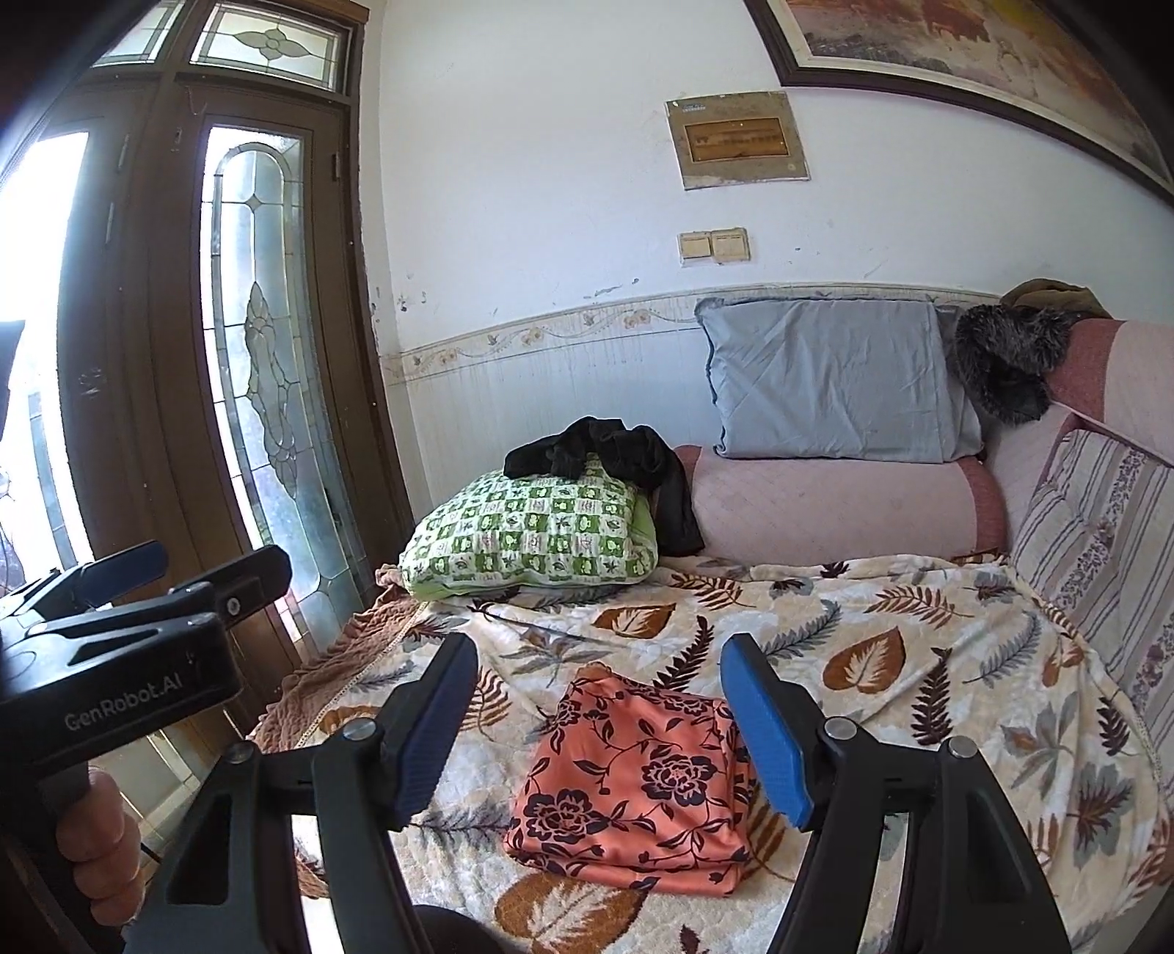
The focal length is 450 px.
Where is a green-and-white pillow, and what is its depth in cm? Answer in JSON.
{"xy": [532, 531], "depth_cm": 83.7}
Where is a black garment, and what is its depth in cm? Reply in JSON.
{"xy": [633, 455], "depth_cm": 93.9}
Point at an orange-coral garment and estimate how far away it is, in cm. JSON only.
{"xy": [637, 783], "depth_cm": 40.3}
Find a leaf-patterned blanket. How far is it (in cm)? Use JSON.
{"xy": [927, 650], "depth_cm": 53.5}
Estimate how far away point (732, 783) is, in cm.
38.1
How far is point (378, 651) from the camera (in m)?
0.74
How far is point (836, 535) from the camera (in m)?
0.80
